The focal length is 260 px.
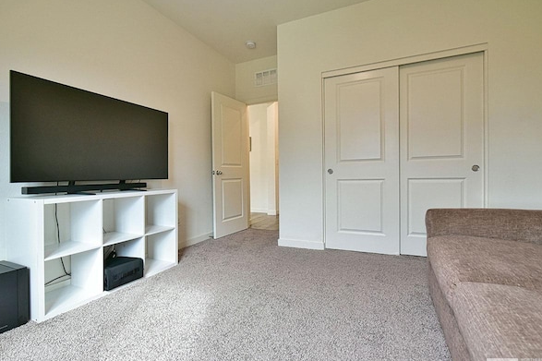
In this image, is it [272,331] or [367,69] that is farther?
[367,69]

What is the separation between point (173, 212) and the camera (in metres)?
2.40

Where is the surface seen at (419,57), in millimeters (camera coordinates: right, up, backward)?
(1381, 1136, -2385)

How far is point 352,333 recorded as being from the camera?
1.24m

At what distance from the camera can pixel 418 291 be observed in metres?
1.68

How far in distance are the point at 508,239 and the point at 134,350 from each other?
6.31 ft

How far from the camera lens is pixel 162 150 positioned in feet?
8.16

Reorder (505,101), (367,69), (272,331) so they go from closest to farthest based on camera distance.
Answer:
(272,331) → (505,101) → (367,69)

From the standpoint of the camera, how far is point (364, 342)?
3.87 feet

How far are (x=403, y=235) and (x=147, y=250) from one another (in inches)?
97.8

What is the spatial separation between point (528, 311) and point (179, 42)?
3.49 m

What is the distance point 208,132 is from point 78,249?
2.09 metres

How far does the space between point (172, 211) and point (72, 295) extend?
3.00ft

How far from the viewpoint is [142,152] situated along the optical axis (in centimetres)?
230

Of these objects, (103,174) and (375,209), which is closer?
(103,174)

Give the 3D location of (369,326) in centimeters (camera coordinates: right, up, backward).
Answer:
(51, -75, -130)

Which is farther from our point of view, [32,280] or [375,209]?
[375,209]

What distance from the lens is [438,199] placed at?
2.36 m

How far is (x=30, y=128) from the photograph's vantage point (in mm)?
1609

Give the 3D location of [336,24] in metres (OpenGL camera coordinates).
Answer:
(0.69, 1.62, -2.71)

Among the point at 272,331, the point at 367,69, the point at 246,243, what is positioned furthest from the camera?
the point at 246,243

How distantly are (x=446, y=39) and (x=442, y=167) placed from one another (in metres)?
1.14

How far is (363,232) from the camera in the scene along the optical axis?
104 inches
